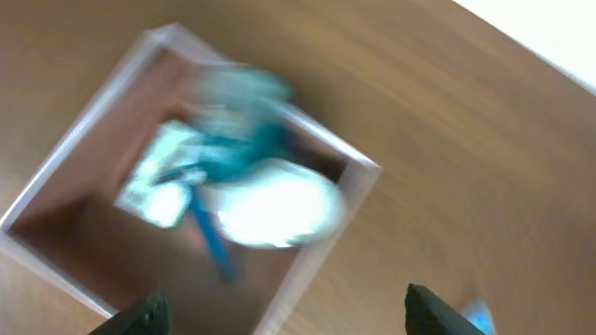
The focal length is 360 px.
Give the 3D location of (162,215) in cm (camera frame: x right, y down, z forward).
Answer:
(-11.9, 4.2, 30.4)

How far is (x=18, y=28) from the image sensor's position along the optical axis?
1.156 feet

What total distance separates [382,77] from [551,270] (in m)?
0.27

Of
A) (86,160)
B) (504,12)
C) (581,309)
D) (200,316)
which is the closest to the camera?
(86,160)

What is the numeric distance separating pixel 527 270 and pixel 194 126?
36.7 centimetres

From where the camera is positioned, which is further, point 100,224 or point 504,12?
point 504,12

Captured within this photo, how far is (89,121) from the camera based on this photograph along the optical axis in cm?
25.8

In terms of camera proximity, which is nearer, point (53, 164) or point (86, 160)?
point (53, 164)

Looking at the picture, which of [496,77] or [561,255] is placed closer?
[561,255]

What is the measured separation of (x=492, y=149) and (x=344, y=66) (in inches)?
7.15

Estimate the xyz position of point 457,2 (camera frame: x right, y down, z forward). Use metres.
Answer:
(0.185, -0.191, 0.425)

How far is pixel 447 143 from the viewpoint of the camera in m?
0.39

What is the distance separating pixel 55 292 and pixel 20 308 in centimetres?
3.2

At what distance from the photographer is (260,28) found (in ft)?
1.27

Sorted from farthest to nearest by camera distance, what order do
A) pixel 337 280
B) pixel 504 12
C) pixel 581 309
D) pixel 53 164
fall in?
pixel 504 12
pixel 581 309
pixel 337 280
pixel 53 164

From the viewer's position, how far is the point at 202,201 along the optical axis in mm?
327

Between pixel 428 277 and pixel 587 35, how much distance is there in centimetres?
30.2

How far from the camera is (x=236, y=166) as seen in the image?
0.24m

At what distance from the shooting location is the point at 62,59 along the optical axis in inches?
13.85

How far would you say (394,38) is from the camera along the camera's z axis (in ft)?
1.33

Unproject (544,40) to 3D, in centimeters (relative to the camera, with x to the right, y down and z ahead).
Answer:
(27.6, -14.3, 41.5)

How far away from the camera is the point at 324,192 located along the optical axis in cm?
25.7

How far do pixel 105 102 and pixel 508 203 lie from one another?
39.5 centimetres
